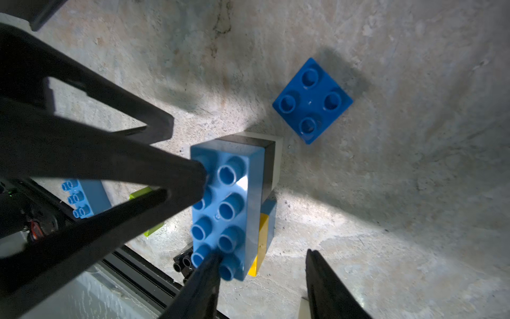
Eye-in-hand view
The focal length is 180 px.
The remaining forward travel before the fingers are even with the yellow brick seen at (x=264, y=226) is 23mm.
